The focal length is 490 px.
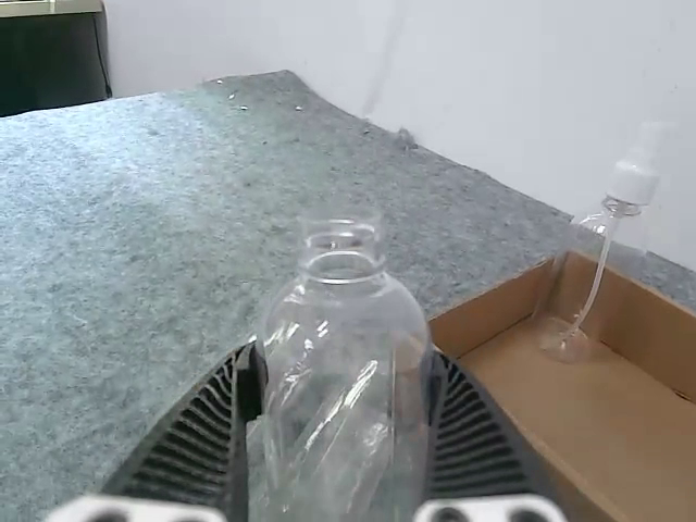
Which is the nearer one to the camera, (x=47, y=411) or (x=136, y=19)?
(x=47, y=411)

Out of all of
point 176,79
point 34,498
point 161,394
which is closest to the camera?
point 34,498

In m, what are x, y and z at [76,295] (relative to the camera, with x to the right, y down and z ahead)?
(-0.201, 0.024, 0.352)

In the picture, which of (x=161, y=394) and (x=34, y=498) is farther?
(x=161, y=394)

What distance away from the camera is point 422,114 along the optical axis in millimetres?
642

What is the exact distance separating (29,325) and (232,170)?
248mm

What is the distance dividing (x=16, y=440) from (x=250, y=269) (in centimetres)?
18.5

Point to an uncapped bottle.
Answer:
(345, 381)

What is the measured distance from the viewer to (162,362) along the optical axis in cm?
31.2

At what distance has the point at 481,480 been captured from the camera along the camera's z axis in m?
0.085

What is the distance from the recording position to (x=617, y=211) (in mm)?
296

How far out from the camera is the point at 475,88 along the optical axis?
57.5 cm

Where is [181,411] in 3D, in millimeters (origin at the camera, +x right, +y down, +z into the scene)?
(-36, 30, 100)

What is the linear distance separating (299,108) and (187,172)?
0.749ft

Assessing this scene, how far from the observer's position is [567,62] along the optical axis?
48.9 centimetres

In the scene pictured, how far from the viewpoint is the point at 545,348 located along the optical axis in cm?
35.6

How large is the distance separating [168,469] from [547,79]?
0.533m

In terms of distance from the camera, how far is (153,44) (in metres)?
1.082
